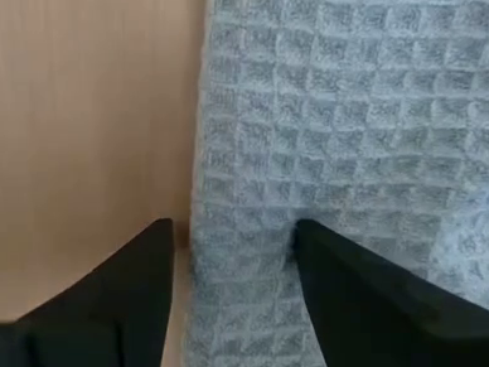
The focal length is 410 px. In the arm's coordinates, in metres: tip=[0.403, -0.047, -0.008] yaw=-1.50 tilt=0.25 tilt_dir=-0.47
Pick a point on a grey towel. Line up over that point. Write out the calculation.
Grey towel: at (378, 139)
Spot straight below the gripper: (228, 247)
Error right in the image ≈ 0.036 m
Error up in the image ≈ 0.030 m
Image right, in the arm's axes = (cos(yaw), sin(yaw)) = (cos(-1.50), sin(-1.50)) = (0.071, -0.997)
Image up, in the arm's axes = (-sin(yaw), cos(yaw)) = (0.997, 0.071)
Move = error right × image right + error up × image up = 0.036 × (0.071, -0.997) + 0.030 × (0.997, 0.071) = (0.032, -0.034) m
New position = tip + move = (0.403, -0.047) + (0.032, -0.034) = (0.435, -0.081) m
Length of the move = √(0.032² + (-0.034)²) = 0.047 m
Lined up before moving (within 0.02 m)? 0.047 ≥ 0.02, so no
